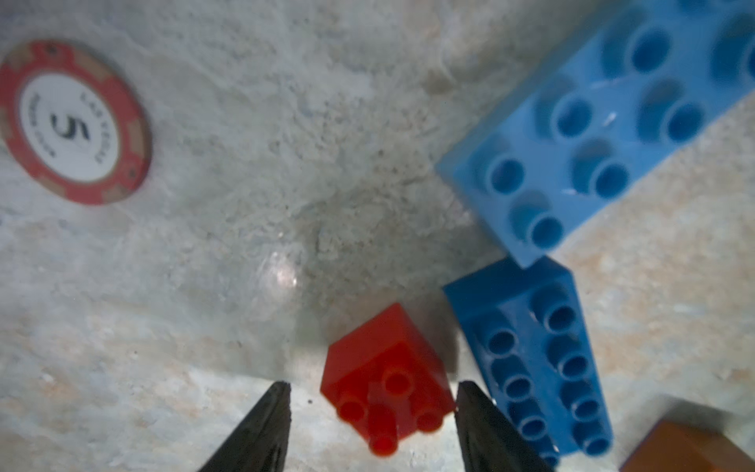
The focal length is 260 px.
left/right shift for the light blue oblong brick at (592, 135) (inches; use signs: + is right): 1.9
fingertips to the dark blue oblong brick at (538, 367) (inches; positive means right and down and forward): [1.9, -0.8, -0.3]
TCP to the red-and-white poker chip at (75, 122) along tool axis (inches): 0.7
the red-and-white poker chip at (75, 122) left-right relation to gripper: left
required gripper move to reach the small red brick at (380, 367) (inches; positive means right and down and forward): [0.1, -0.9, -0.3]
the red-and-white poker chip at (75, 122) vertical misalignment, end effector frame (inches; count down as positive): -3.2
